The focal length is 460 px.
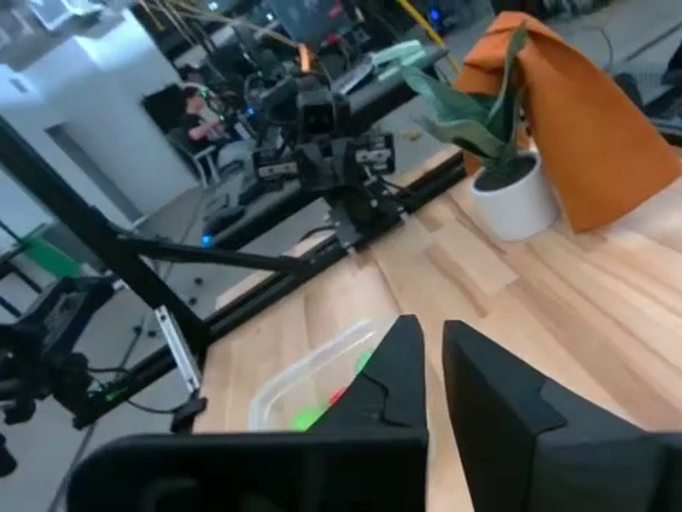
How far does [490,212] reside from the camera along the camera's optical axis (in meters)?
0.562

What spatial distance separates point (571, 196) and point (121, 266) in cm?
65.5

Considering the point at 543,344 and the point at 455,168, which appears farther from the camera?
the point at 455,168

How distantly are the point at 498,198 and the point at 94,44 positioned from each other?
4.996m

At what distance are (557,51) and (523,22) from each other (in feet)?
0.173

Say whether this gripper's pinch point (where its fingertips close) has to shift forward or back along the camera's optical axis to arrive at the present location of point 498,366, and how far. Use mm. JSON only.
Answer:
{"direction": "back", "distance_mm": 28}

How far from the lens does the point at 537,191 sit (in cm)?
52.9

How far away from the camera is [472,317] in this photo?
50.3 cm

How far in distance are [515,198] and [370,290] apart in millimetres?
244

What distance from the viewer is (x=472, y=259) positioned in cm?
58.7

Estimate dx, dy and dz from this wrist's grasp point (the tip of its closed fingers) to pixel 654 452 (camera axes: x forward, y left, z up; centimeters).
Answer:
(-7.2, -0.5, 0.4)

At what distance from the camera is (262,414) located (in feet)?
1.582

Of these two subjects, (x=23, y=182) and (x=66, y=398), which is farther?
(x=66, y=398)

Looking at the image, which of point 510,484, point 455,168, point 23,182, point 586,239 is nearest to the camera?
point 510,484

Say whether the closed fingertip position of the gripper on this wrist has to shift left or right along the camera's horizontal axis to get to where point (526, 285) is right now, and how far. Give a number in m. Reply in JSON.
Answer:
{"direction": "right", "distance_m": 0.185}

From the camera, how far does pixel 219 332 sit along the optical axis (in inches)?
32.80

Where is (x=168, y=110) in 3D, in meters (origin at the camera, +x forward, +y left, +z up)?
(4.802, 1.715, 1.458)

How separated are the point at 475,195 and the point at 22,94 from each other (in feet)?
16.711

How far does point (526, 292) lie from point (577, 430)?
1.508 feet

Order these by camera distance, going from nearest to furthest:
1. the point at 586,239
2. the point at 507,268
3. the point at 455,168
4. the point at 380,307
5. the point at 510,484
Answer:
1. the point at 510,484
2. the point at 586,239
3. the point at 507,268
4. the point at 380,307
5. the point at 455,168

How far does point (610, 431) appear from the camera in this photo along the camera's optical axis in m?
0.058

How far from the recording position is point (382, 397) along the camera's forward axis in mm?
68

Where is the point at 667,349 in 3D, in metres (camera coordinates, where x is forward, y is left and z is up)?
(0.345, -0.260, -0.074)

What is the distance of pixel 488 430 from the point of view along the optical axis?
70 millimetres

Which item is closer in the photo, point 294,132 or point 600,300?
point 600,300

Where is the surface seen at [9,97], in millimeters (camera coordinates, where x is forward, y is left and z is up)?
(4390, 2947, 1414)

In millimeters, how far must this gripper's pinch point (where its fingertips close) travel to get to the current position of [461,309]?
436
